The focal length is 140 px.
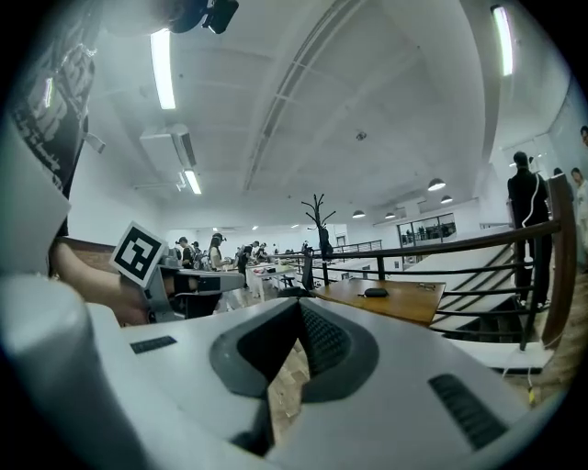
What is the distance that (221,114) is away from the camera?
186.5 cm

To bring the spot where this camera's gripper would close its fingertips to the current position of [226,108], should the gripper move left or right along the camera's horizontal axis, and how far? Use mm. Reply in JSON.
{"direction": "left", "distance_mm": 1239}

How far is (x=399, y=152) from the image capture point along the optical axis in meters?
3.252

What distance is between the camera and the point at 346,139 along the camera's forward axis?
3.037m

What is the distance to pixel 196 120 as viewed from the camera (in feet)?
5.889

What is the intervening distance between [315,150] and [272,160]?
1.229 meters

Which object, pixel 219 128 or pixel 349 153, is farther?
pixel 349 153

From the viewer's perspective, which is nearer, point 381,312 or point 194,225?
point 381,312

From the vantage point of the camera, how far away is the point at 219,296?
20.4 cm

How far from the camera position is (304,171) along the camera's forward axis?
436.3 centimetres

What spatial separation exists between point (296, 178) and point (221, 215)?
2.989 m

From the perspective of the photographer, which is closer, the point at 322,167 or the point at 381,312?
the point at 381,312

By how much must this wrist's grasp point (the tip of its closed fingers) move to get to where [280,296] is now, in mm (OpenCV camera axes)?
(-266, 992, 1940)

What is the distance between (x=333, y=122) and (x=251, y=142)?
184.7 centimetres

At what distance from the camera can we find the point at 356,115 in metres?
2.284

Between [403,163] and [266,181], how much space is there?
15.636 feet

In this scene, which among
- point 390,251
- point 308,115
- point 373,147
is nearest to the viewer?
point 390,251

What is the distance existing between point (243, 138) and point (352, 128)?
2.485 m

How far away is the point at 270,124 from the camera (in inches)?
87.94

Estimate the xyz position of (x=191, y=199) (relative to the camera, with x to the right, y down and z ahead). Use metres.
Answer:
(-3.759, -1.070, 4.122)

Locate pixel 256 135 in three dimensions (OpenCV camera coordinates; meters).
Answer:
(-0.850, -1.953, 2.466)

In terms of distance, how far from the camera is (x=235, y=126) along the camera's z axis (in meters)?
2.218

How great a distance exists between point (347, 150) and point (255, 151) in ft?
8.044

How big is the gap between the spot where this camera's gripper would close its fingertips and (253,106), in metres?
2.946

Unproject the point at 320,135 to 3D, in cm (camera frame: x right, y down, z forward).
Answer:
(52.5, -224.8, 289.1)

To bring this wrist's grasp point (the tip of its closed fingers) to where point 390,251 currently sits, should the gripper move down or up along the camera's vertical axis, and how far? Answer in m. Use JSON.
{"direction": "down", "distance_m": 0.169}

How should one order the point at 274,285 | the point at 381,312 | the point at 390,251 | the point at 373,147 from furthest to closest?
the point at 274,285 > the point at 373,147 > the point at 390,251 > the point at 381,312
